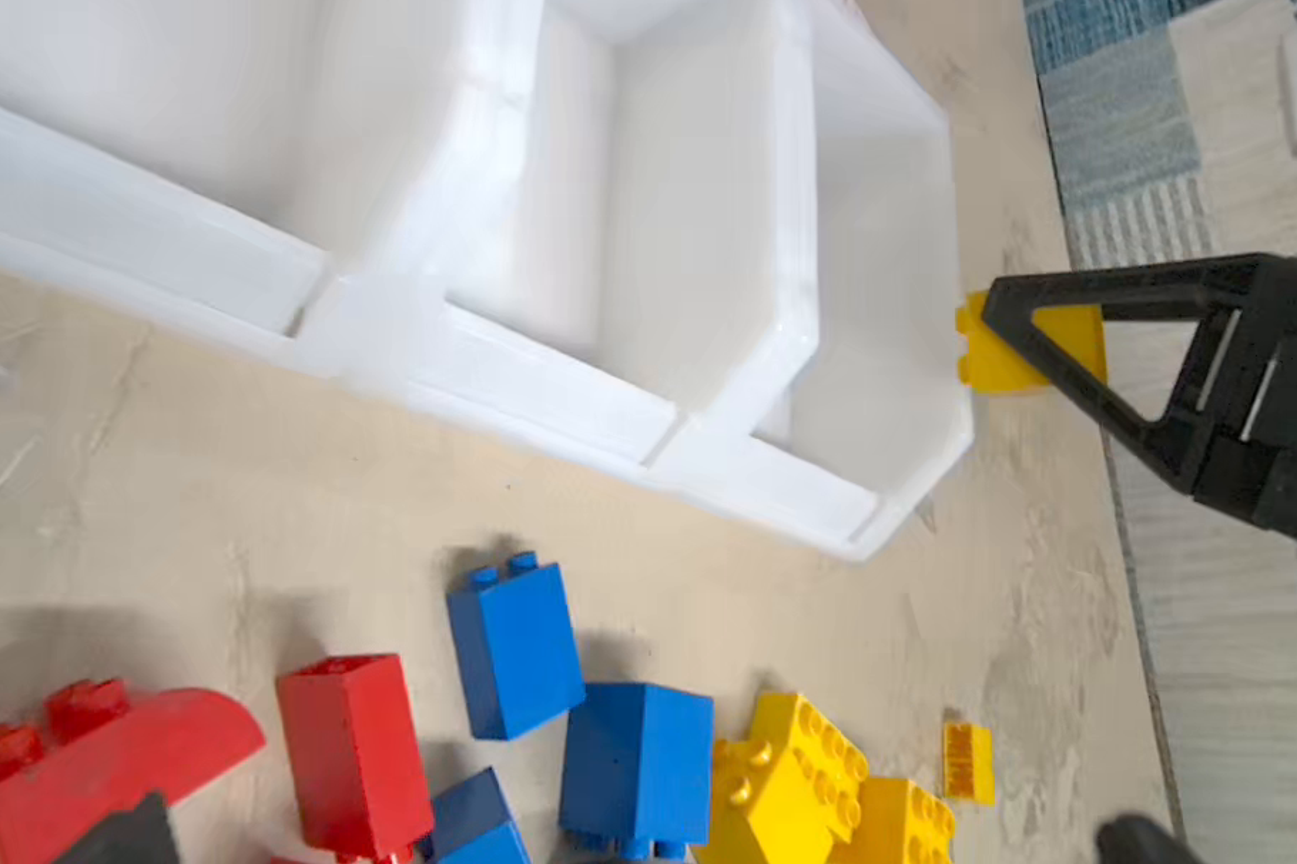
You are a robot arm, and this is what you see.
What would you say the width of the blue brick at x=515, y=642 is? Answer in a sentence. To fit around the blue brick at x=515, y=642, the fingers should spread 0.034 meters.
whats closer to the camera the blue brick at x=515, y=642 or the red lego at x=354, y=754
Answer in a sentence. Weighing the blue brick at x=515, y=642 against the red lego at x=354, y=754 for camera distance, the nearer is the red lego.
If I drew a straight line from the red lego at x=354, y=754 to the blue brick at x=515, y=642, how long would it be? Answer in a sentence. The vector from the red lego at x=354, y=754 to the blue brick at x=515, y=642 has a length of 0.064 meters.
